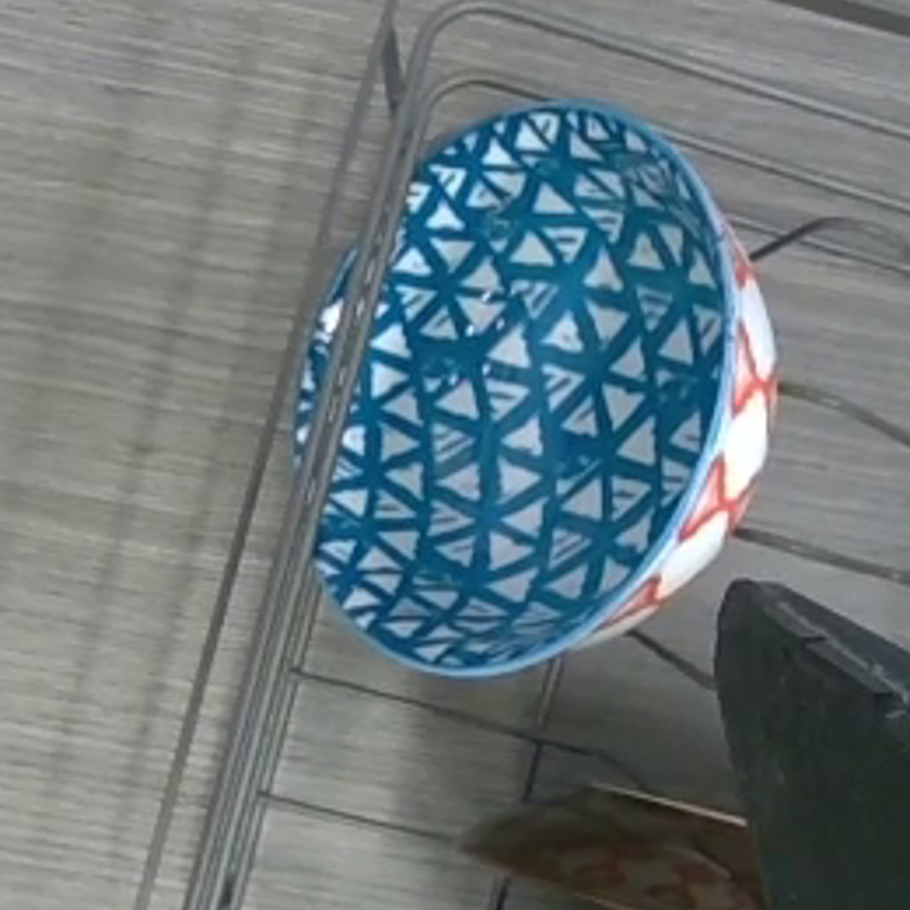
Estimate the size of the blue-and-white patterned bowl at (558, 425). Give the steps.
Physical size ≈ 10.7 cm
Edge pixels: (489, 672), (642, 122)
Apparent size = sqrt((642 - 489)^2 + (672 - 122)^2) = 571 px
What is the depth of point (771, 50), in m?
0.360
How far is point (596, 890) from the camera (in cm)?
24.0
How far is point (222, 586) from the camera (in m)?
0.350
